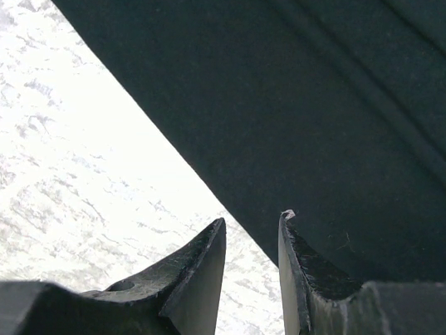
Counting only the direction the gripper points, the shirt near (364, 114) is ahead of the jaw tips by 9.5 cm.
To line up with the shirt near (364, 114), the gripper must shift right.
